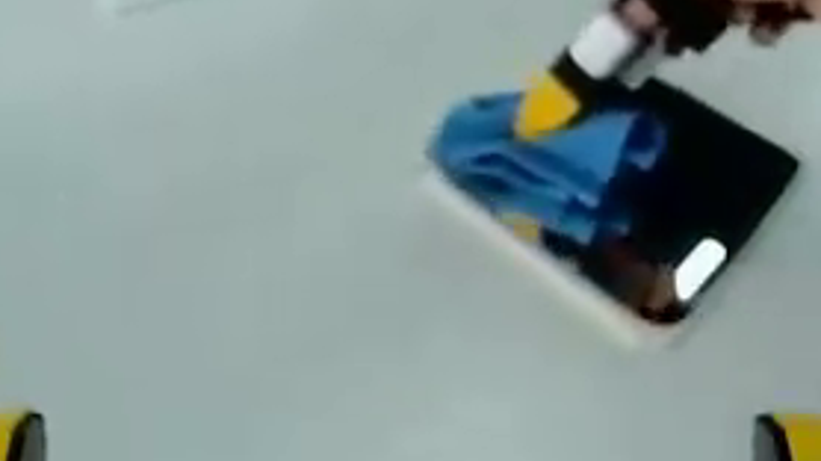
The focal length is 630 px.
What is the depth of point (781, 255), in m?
0.312
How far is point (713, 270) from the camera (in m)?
0.295
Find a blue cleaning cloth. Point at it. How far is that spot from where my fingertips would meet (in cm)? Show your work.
Where the fingertips would meet: pixel (367, 383), depth ≈ 12.4 cm
Blue cleaning cloth: pixel (556, 175), depth ≈ 32.4 cm
Forward = object depth - fingertip depth = 32.4 - 12.4 = 20.0 cm
Right of the fingertips ≈ 9.6 cm
Down from the fingertips ≈ -3.2 cm
Distance = sqrt(forward^2 + right^2 + down^2) = sqrt(20.0^2 + 9.6^2 + (-3.2)^2) = 22.4 cm
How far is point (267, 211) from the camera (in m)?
0.326
